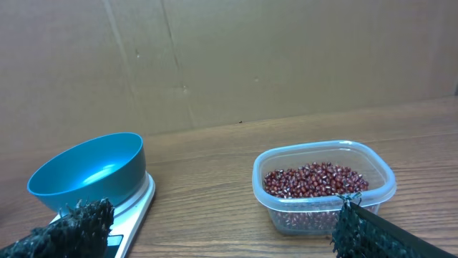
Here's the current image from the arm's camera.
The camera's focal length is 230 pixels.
From the hand's current position, the blue bowl at (94, 172) is to the left.
From the hand's current position, the white scale at (131, 210) is to the left.
The approach depth from the fingertips to the blue bowl at (94, 172) is about 0.283 m.
